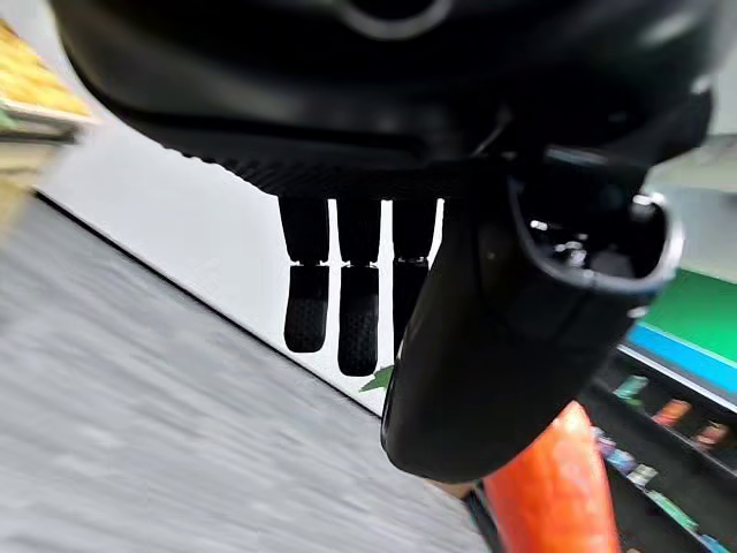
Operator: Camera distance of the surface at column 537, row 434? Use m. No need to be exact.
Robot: 0.07 m
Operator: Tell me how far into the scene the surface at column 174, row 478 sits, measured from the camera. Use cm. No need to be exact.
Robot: 106 cm
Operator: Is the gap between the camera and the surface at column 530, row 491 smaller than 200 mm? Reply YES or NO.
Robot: YES
